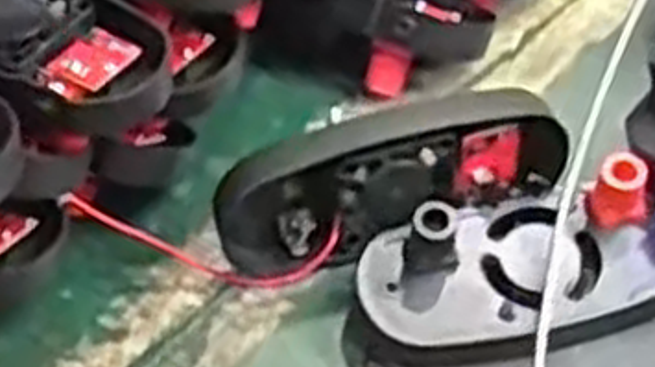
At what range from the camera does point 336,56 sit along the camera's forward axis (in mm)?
506

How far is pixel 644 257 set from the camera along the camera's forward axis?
1.399ft

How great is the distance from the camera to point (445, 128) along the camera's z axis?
42.5 centimetres

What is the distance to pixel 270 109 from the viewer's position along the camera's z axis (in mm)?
496

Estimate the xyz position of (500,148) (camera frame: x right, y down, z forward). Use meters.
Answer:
(0.057, -0.012, 0.448)

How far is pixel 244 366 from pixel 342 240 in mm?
53

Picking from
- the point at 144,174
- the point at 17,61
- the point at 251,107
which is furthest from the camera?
the point at 251,107

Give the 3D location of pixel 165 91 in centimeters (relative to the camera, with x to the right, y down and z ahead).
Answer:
(-5.0, -2.9, 41.1)

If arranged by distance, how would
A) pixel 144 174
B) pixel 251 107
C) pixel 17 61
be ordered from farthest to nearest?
pixel 251 107 > pixel 144 174 > pixel 17 61

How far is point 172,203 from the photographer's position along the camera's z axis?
471 mm

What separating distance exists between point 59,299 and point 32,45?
0.088m

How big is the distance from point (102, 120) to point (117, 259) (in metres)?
0.068

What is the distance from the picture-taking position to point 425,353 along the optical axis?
422 millimetres

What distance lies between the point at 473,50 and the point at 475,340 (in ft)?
0.406

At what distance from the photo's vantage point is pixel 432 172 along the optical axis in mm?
441

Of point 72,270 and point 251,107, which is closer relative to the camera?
point 72,270

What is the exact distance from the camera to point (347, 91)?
0.508 meters

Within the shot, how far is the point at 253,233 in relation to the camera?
17.49 inches

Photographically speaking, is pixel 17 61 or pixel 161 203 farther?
pixel 161 203

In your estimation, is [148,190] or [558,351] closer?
[558,351]

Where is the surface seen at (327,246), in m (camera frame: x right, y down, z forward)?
(0.000, 0.021, 0.444)

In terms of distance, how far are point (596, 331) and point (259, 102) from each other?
0.506 feet

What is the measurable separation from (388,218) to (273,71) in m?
0.099
